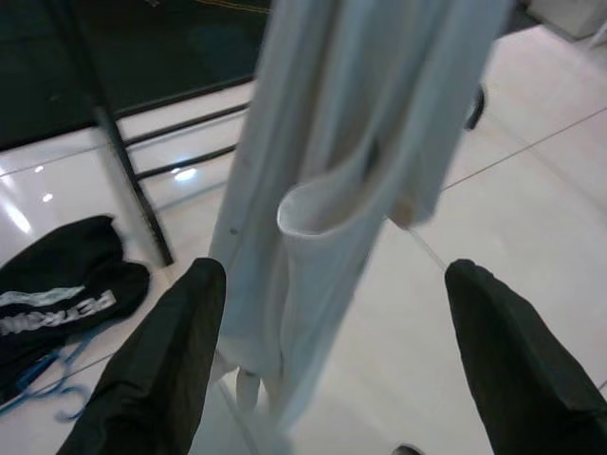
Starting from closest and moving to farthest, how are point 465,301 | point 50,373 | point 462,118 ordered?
point 465,301
point 462,118
point 50,373

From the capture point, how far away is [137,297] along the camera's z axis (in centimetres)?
73.2

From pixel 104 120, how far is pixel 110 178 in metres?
0.24

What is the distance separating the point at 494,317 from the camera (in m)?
0.08

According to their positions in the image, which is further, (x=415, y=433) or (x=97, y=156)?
(x=97, y=156)

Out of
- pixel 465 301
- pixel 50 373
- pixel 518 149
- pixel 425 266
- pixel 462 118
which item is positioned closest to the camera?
pixel 465 301

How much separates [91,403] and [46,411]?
0.72m

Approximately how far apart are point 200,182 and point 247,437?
0.56 m

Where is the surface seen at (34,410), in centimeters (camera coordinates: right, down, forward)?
(-44.5, 30.2, 62.3)

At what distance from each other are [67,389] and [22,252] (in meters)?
0.29

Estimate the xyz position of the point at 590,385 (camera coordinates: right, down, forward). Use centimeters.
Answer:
(4.7, 2.6, 6.3)

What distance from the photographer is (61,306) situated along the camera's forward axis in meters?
0.68

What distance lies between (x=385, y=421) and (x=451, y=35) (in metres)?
0.71

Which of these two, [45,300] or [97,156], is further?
[97,156]

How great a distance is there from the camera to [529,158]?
1157 mm

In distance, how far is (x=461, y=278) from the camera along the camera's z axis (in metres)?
0.10

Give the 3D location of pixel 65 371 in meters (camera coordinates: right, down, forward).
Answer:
(-0.417, 0.251, 0.658)

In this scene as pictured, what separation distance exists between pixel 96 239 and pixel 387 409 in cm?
65.8

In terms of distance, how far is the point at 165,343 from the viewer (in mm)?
69

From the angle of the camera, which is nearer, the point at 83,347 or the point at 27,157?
the point at 83,347

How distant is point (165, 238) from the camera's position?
75.9 cm

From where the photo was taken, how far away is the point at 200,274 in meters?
0.09

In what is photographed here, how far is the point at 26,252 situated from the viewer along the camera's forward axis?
0.74 meters
